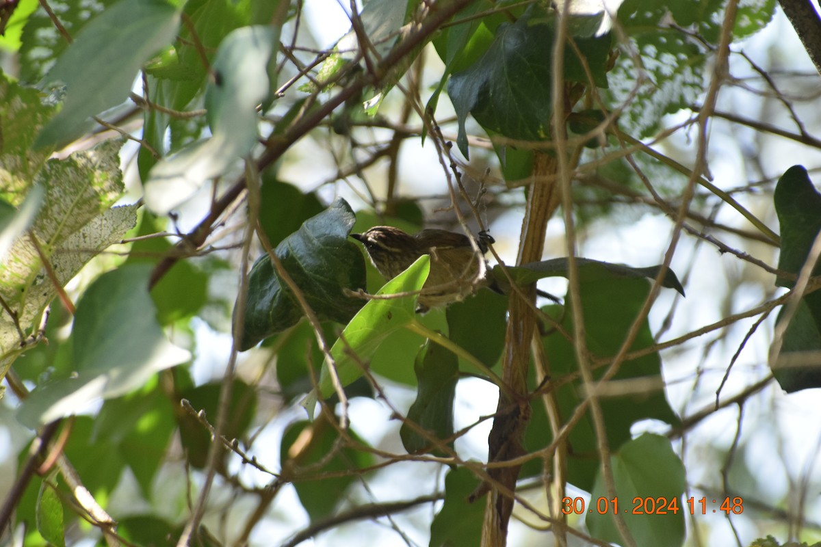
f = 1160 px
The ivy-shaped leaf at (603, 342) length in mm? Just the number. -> 128
